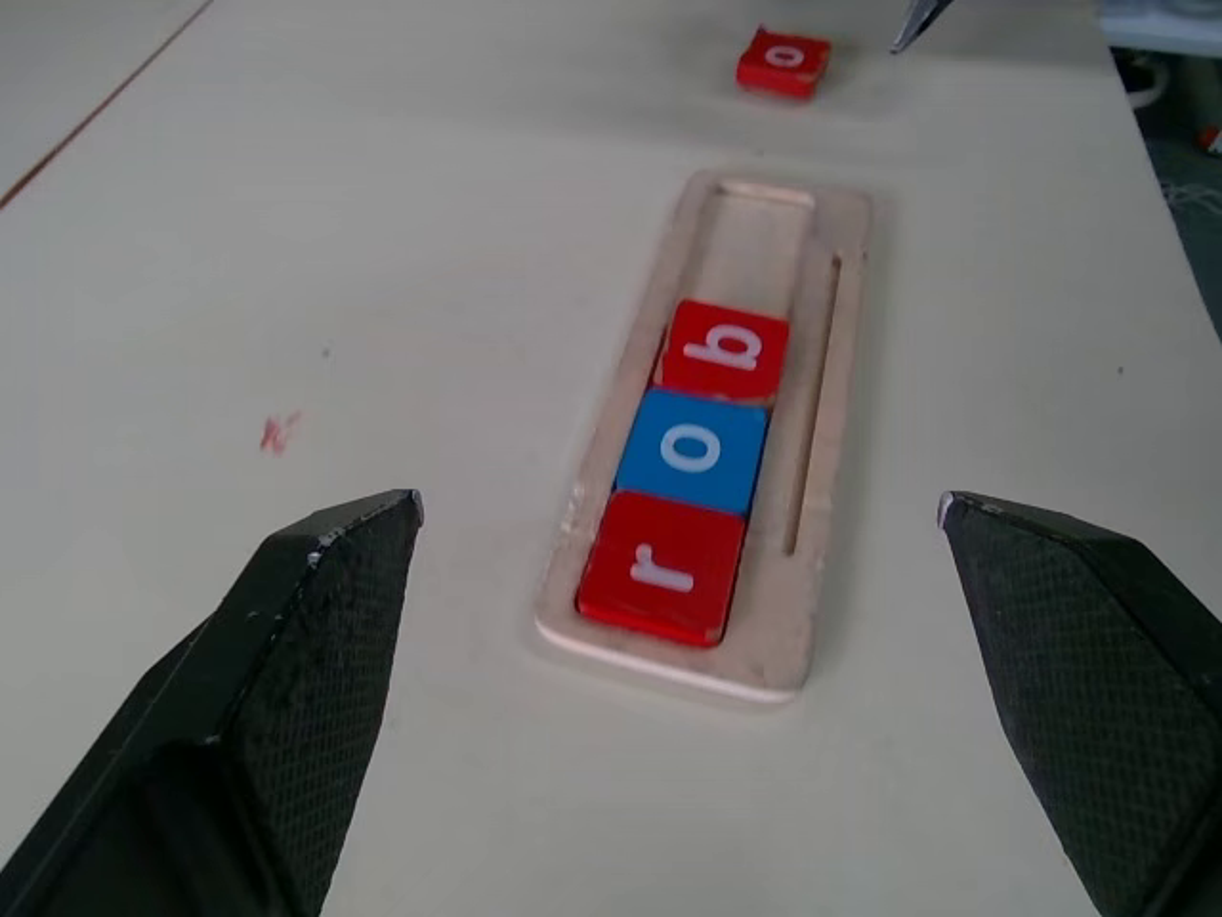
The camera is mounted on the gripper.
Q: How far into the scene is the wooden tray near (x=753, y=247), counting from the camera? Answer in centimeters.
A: 22.7 centimeters
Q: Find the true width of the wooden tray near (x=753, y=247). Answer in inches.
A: 2.3 inches
